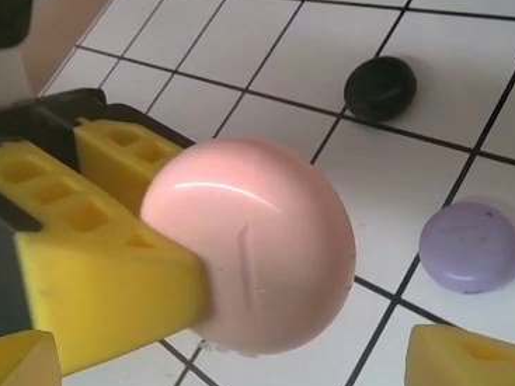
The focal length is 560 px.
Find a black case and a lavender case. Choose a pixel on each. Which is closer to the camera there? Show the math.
Black case: pixel (382, 89), depth ~ 36.8 cm
Lavender case: pixel (470, 246), depth ~ 28.3 cm
Comparison: 28.3 < 36.8
Answer: lavender case
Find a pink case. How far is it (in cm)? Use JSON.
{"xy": [249, 246], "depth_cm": 11.1}
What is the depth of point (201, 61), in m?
0.527
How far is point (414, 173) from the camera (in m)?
0.344
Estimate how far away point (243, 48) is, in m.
0.502
